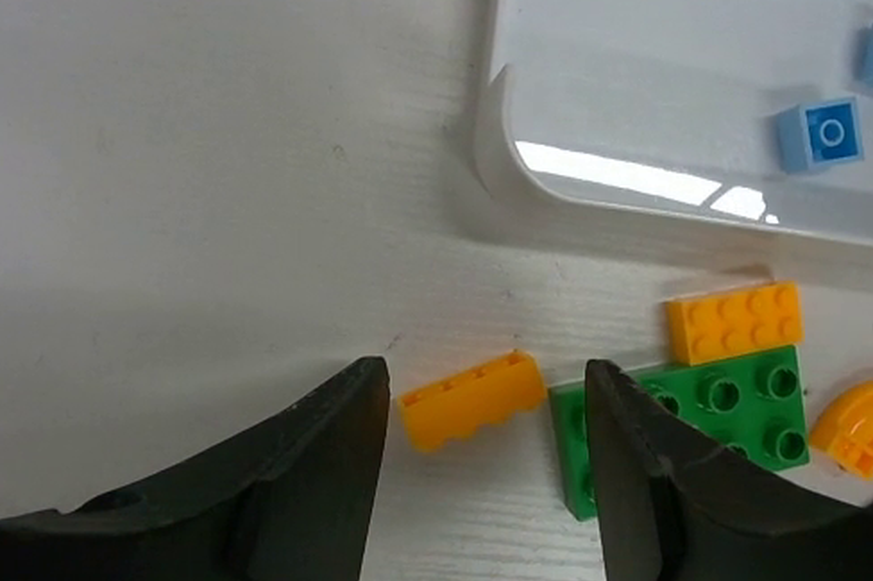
Query: Along the viewing direction, how far away is the orange brick at column 759, row 319? (in centimetres) Answer in a sentence.
Result: The orange brick at column 759, row 319 sits 17.4 centimeters from the camera.
Query: How wide is the orange brick at column 759, row 319 from the gripper's point of view? (in centimetres) Answer in a sentence.
Result: The real-world width of the orange brick at column 759, row 319 is close to 1.5 centimeters.
Query: Along its longest axis, how long is the orange brick at column 759, row 319? (in centimetres) Answer in a sentence.
Result: The true length of the orange brick at column 759, row 319, not its pixel size, is 3.3 centimeters.
